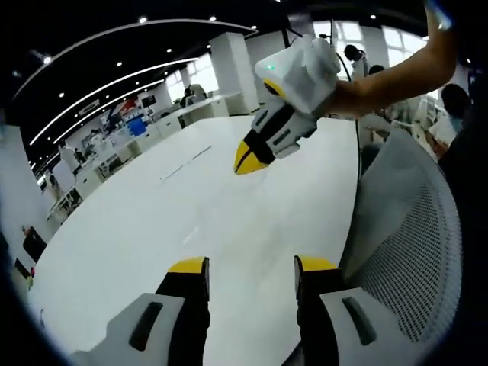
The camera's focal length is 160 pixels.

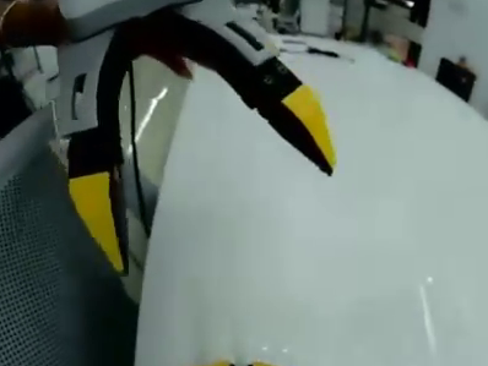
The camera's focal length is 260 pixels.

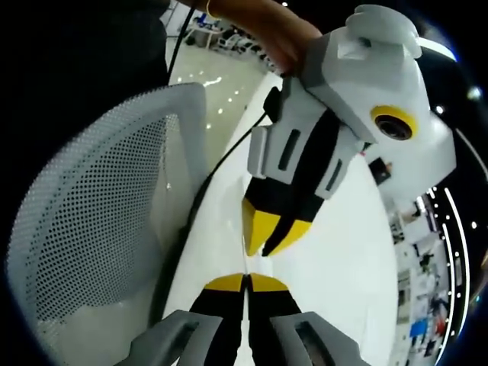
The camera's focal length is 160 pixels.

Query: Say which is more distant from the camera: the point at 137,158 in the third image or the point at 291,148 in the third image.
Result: The point at 137,158 in the third image.
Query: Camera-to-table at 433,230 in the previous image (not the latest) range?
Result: 26.4 cm.
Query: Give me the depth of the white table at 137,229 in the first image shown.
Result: 35.4 cm.
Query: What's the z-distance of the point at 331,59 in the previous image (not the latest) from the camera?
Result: 83.5 cm.
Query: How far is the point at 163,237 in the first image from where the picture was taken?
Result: 31.7 cm.
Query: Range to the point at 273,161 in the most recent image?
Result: 9.3 cm.
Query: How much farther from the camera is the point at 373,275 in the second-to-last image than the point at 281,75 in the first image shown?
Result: 9.7 cm.
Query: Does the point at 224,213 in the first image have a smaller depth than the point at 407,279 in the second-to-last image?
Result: No.
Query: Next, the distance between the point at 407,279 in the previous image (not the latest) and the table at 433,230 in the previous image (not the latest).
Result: 10.2 cm.
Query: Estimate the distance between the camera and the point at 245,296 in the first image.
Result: 19.4 cm.
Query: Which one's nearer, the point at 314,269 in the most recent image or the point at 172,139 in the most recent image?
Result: The point at 172,139 in the most recent image.
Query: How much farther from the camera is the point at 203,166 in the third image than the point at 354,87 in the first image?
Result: 13.0 cm.
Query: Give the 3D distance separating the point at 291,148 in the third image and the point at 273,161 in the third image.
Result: 1.5 cm.
